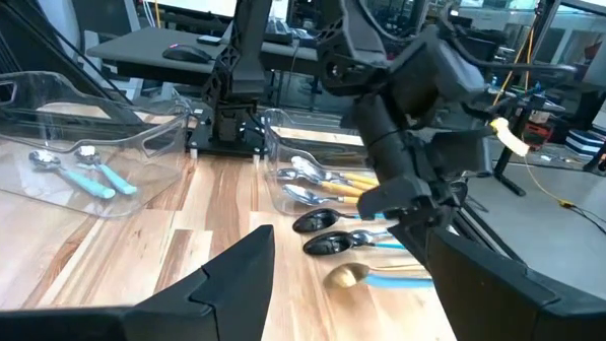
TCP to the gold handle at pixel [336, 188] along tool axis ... 40 centimetres
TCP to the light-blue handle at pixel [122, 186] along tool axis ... 29 centimetres
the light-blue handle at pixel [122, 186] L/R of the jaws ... left
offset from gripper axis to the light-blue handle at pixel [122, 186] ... left by 27 centimetres, then down by 10 centimetres
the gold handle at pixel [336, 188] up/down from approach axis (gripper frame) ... down by 14 centimetres
